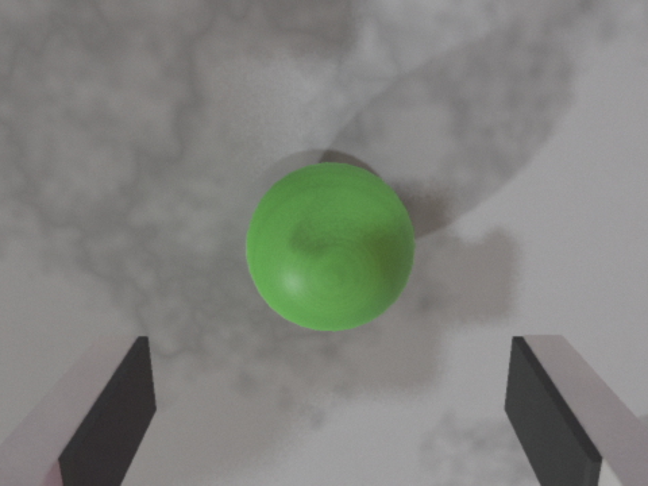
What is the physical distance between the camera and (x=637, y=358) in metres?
0.184

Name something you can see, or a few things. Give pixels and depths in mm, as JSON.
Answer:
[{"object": "ball", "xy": [330, 246], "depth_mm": 127}]

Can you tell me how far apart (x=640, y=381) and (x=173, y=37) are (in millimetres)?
177

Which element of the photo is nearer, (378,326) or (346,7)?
(346,7)

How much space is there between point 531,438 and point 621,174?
10.0 cm

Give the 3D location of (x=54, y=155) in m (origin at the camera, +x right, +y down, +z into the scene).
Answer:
(-0.075, -0.024, 0.161)

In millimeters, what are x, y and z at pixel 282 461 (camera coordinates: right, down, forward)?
(-14, 73, 194)

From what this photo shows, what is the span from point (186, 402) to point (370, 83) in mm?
114

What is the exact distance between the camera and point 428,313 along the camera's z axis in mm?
178

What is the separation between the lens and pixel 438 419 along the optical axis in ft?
0.624

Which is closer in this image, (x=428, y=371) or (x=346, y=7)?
(x=346, y=7)

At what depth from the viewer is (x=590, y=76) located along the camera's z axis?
0.515 feet

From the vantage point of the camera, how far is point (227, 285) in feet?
0.572

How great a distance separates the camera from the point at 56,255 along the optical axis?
0.170m

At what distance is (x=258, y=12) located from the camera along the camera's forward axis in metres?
0.151

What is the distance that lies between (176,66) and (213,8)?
0.059 feet

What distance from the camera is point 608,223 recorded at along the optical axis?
17.0cm

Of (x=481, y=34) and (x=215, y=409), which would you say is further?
(x=215, y=409)
